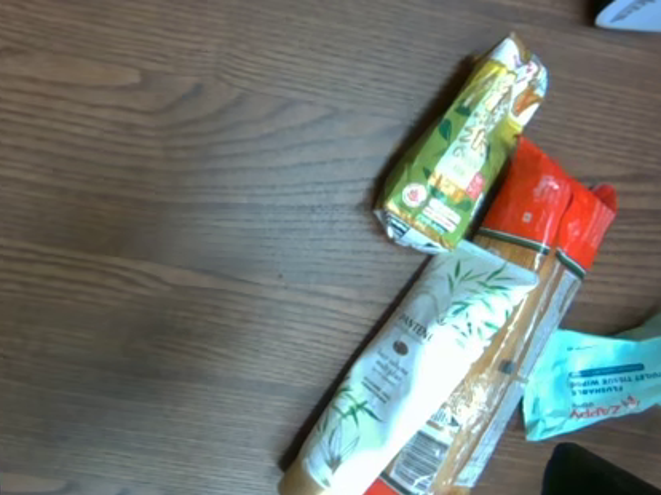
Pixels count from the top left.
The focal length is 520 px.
In the real world, the longest dimension of the green packet at (444, 174) is about 139 mm.
The camera sees the green packet at (444, 174) at a depth of 316 mm.
